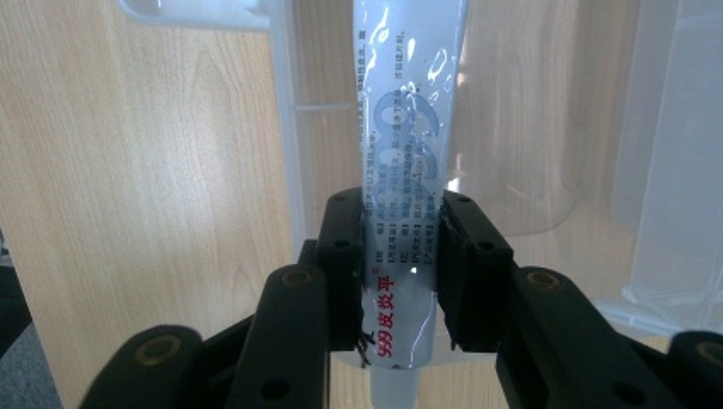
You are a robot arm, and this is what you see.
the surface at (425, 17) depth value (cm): 7.4
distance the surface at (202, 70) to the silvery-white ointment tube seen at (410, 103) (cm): 16.2
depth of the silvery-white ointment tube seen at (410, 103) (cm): 8.0
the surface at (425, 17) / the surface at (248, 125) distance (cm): 15.6
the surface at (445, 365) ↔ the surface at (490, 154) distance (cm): 16.0
